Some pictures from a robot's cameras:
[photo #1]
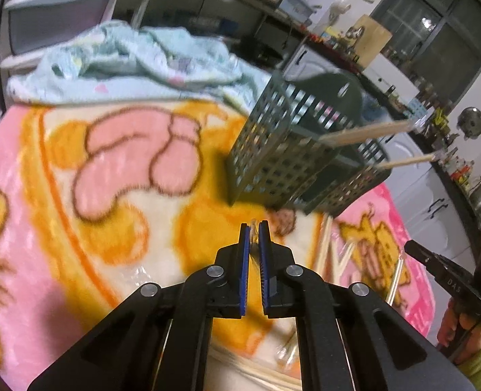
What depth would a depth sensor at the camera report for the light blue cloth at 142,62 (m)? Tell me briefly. It's 0.244 meters away.
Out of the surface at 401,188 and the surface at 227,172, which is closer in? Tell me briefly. Closer: the surface at 227,172
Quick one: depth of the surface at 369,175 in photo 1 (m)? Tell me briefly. About 0.213 meters from the camera.
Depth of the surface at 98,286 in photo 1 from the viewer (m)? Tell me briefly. 0.117 meters or so.
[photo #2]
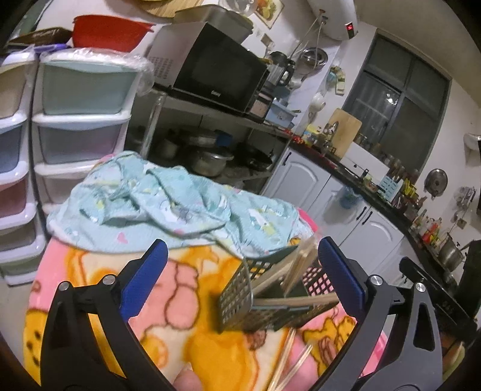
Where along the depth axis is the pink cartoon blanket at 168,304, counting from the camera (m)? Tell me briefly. The depth is 0.233 meters.
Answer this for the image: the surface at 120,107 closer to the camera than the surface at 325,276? No.
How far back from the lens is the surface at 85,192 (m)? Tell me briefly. 0.285 meters.
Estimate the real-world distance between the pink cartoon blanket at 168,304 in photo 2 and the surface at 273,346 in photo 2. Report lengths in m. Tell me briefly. They're about 0.189 meters apart.
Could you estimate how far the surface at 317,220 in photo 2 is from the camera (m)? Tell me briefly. Around 1.410 meters.
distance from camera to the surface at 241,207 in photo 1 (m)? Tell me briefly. The camera is 0.223 meters from the surface at 241,207 in photo 1.
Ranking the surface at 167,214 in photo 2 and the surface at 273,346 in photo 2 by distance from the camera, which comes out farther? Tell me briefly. The surface at 167,214 in photo 2 is the farther one.
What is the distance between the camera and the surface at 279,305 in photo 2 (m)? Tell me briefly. I'd estimate 0.203 meters.
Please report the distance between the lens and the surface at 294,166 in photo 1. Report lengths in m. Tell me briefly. I'd say 0.187 meters.
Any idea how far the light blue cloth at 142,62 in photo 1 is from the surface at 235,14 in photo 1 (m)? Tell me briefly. About 1.161 meters, straight-line.
